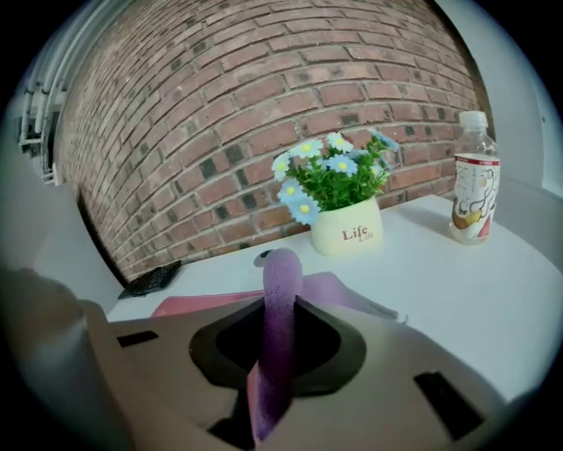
**Question:** What is the true 3D distance from pixel x=233, y=242 to pixel x=171, y=185, in centimetres? Answer in JSON.
**Answer:** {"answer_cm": 24.8}

**Question:** Of pixel x=233, y=242 and pixel x=260, y=184, which sits deeper in the scene? Answer in JSON.
**Answer:** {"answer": "pixel x=233, y=242"}

**Question:** Please report the distance between the lens and pixel x=171, y=185. I need it in centimetres. Answer in JSON.
**Answer:** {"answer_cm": 30.5}

**Question:** Checking: how far is pixel x=260, y=184 from pixel x=286, y=307, in centimetres? Answer in JSON.
**Answer:** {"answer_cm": 27.6}

**Question:** I'm checking: pixel x=284, y=139 further than 12 cm from the camera? Answer in JSON.
**Answer:** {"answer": true}

**Question:** So how far away from us is pixel x=296, y=155 in this picture, in centimetres? Answer in JSON.
**Answer:** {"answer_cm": 13.1}

